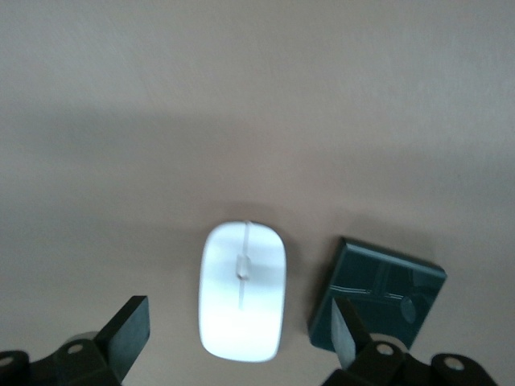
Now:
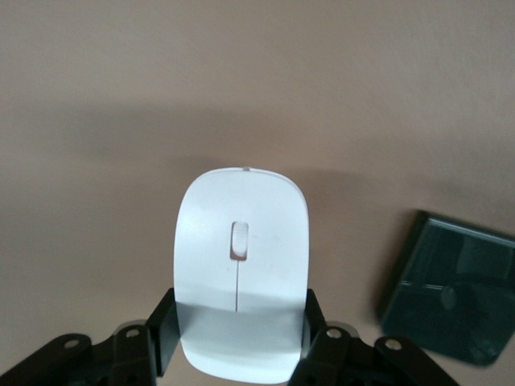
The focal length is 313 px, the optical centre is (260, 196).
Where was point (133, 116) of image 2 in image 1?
[95, 149]
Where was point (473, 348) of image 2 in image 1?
hidden
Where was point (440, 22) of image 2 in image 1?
[351, 88]
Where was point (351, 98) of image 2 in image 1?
[283, 143]
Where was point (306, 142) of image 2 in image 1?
[247, 177]
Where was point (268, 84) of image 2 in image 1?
[214, 128]
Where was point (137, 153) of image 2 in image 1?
[98, 182]
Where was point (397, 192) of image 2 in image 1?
[322, 220]
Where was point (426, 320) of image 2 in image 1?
hidden
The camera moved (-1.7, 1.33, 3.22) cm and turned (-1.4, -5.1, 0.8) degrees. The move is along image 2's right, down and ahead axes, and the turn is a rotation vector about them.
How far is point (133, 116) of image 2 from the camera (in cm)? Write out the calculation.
Same point in image 1: (95, 149)
Lens distortion: small
Corrected for the turn = (95, 149) rotated by (1.4, 5.1, -0.8) degrees = (128, 145)
Shift in y = 145 - 116 = 29 px
Pixels from centre = 145 - 196 = -51 px
Depth = (focal length · move down - pixels from centre · move ahead) / shift = (313 · 1.33 - (-51) · 3.22) / 29 = (416.29 - (-164.22)) / 29 = 580.51 / 29 = 20.0 cm
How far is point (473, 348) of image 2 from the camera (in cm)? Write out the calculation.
Same point in image 1: hidden, so can't triangulate
Estimated depth ≈ 18.8 cm
